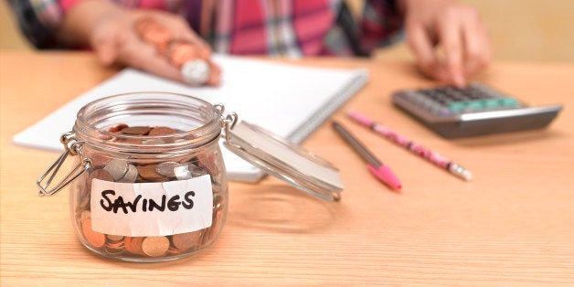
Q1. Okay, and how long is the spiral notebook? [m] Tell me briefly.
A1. Probably 0.333 m.

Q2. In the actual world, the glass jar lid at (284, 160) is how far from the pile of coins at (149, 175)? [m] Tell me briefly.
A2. About 0.096 m apart.

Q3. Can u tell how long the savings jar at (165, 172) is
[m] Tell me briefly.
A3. I make the savings jar at (165, 172) about 0.188 m.

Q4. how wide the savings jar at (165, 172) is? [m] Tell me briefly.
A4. 0.106 m wide.

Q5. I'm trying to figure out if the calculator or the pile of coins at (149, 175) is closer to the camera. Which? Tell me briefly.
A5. The pile of coins is closest.

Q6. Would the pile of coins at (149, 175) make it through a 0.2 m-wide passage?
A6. yes

